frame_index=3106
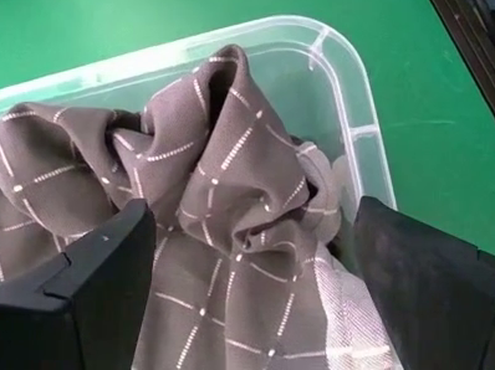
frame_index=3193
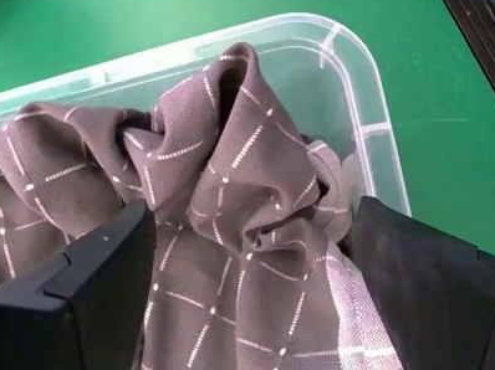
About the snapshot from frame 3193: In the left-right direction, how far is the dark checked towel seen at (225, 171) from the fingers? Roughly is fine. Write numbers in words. Seven millimetres left.
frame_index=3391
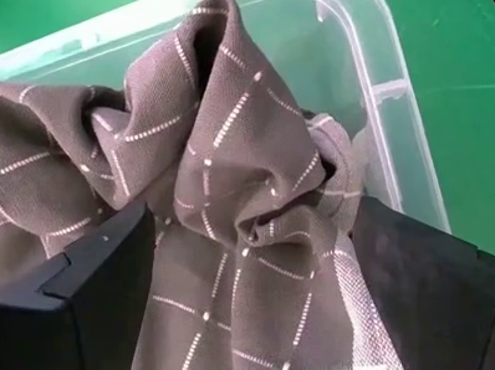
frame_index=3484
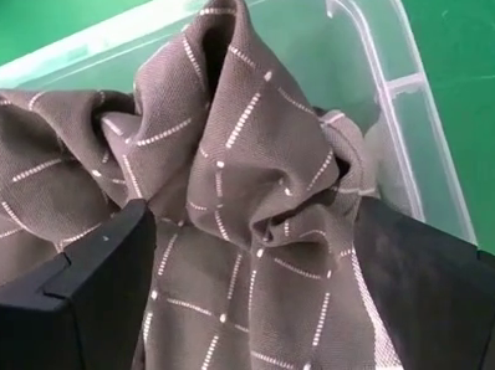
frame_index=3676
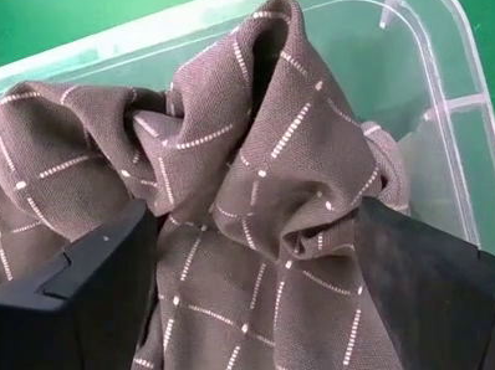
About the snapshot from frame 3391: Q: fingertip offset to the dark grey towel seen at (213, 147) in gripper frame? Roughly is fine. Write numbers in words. Eleven millimetres left, twelve millimetres up and twenty-five millimetres forward.
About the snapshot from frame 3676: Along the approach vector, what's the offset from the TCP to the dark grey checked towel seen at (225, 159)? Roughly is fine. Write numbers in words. Thirty-three millimetres.
